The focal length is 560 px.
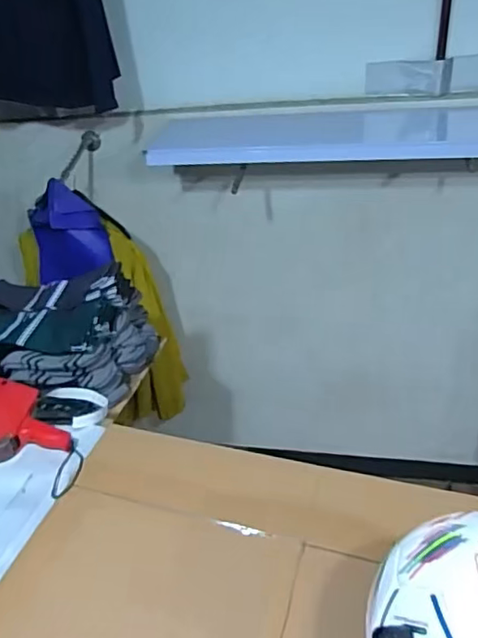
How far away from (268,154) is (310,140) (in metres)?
0.14

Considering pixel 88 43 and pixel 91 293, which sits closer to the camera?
pixel 91 293

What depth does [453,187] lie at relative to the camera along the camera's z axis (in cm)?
160.4

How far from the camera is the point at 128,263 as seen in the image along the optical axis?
1.62 metres

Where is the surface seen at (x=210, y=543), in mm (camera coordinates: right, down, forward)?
(-36, 284, 749)

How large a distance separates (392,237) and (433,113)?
38.7 centimetres

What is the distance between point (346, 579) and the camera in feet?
2.29

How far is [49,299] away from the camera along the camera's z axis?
1245 millimetres

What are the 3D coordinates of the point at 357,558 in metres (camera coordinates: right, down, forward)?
(0.145, 0.288, 0.716)

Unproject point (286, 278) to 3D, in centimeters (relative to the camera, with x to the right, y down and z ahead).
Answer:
(16.0, -14.0, 185.5)

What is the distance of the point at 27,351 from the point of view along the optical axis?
45.18 inches

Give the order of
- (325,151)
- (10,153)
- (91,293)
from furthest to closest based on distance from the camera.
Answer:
(10,153)
(325,151)
(91,293)

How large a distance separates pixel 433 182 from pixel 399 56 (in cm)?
37.1

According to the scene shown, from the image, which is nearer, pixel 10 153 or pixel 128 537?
pixel 128 537

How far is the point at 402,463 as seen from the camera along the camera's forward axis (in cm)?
194.4

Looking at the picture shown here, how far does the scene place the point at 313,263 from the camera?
5.987 ft

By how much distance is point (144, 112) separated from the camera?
1705mm

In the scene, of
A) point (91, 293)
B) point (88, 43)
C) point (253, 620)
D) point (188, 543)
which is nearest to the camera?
point (253, 620)

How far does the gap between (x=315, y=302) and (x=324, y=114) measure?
0.61 meters

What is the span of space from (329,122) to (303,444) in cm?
108.1

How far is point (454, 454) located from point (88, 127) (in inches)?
62.85

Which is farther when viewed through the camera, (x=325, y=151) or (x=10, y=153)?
(x=10, y=153)

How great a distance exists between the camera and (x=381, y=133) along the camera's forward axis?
1636 millimetres
